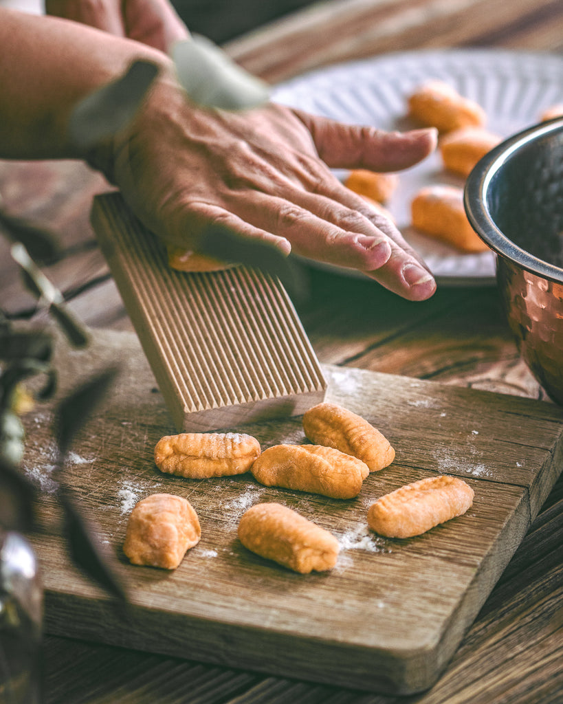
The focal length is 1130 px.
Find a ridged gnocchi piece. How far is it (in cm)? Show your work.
Position in the image: (311, 470)
Edges: (255, 463), (366, 476)
Apparent size = sqrt((366 - 255)^2 + (476 - 463)^2) = 112 px
Real size: about 4.6 cm
Distance from the camera = focal length * real size / apparent size = 1130 * 4.6 / 112 = 46.4 cm
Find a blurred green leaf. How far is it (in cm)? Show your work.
Position in the image: (89, 550)
Edges: (59, 492), (124, 600)
Apparent size = sqrt((124 - 59)^2 + (600 - 492)^2) = 126 px
Real size: about 3.9 cm
Distance from the camera = focal length * real size / apparent size = 1130 * 3.9 / 126 = 35.0 cm
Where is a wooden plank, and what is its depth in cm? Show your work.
Position in the image: (210, 331)
Edges: (92, 218), (297, 413)
Apparent size = sqrt((297 - 92)^2 + (413 - 218)^2) = 283 px
Real size: about 12.7 cm
Distance from the camera = focal length * real size / apparent size = 1130 * 12.7 / 283 = 50.7 cm
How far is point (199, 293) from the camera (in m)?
0.523
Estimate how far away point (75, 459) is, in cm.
49.2
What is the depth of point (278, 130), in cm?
55.7
